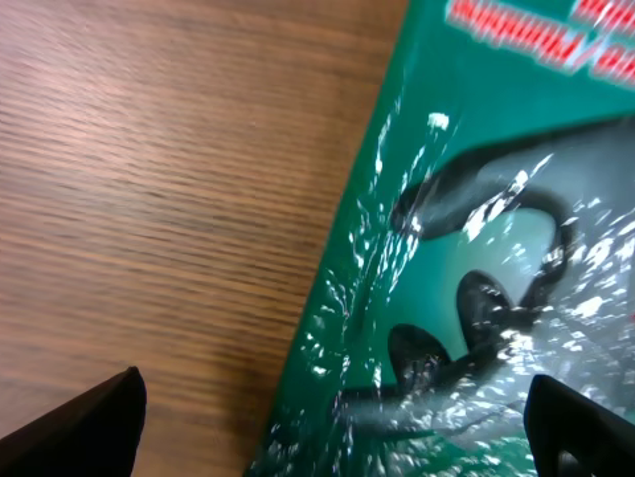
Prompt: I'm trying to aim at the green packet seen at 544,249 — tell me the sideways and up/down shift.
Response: Right by 5.4 centimetres, up by 2.2 centimetres.

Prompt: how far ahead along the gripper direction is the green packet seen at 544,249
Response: 2.8 centimetres.

